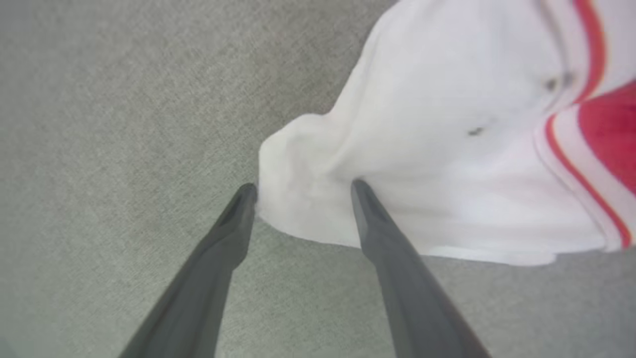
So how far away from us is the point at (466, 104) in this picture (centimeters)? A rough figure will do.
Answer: 9 cm
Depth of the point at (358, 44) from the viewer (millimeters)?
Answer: 93 mm
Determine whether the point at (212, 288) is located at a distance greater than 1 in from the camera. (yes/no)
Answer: yes
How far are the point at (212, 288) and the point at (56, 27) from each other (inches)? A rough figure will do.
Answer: 6 in
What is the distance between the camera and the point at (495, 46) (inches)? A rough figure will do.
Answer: 3 in
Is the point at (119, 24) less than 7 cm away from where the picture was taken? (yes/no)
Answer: no
